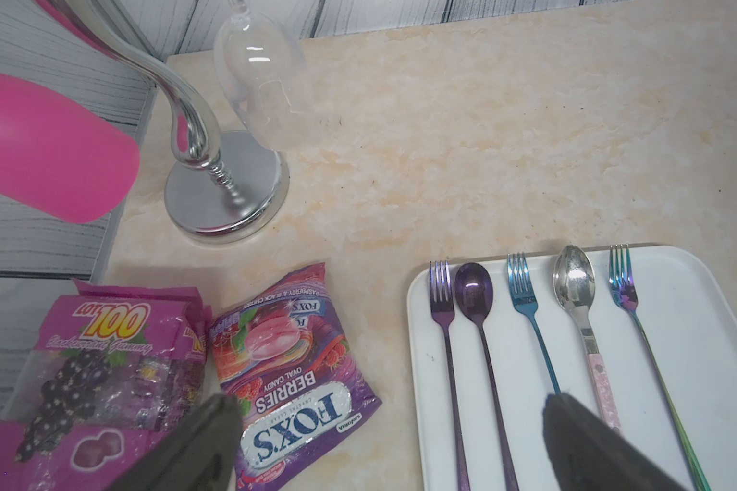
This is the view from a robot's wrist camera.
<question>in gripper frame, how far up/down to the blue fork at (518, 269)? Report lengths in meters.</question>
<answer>down 0.10</answer>
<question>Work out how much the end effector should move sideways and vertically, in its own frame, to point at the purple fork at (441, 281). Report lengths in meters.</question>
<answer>right 0.06 and down 0.11</answer>
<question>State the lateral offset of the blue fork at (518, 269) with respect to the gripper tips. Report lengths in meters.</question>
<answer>right 0.14</answer>
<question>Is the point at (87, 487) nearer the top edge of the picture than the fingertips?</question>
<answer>no</answer>
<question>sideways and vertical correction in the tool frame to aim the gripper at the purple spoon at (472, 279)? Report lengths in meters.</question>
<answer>right 0.09 and down 0.11</answer>
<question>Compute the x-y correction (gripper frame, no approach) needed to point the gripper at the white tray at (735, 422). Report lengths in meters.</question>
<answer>right 0.30 and down 0.18</answer>
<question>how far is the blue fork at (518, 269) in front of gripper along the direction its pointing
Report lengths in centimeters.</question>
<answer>21</answer>
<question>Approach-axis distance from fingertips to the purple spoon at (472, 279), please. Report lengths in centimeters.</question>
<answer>19</answer>
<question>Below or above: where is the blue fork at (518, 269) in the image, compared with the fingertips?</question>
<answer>above</answer>
